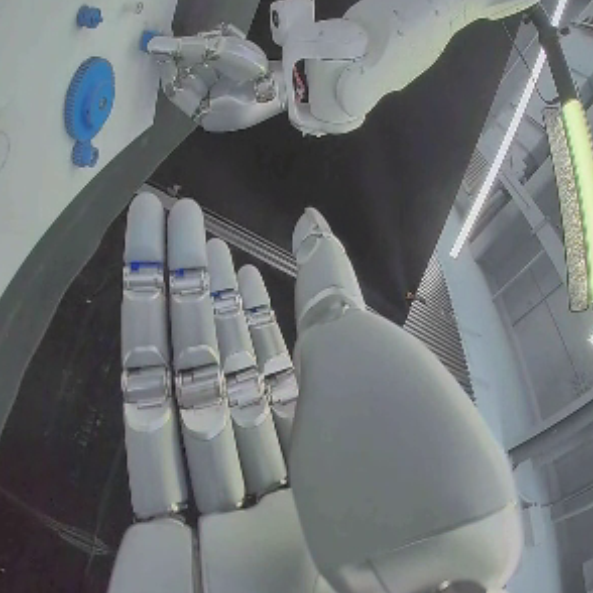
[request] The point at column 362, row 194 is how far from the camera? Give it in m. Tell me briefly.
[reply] Around 1.23 m.
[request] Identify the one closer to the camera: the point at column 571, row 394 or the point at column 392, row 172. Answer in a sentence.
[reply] The closer one is the point at column 392, row 172.
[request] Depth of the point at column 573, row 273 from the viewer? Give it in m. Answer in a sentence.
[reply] The depth is 0.36 m.
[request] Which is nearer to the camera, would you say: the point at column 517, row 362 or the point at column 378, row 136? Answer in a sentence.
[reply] It's the point at column 378, row 136.
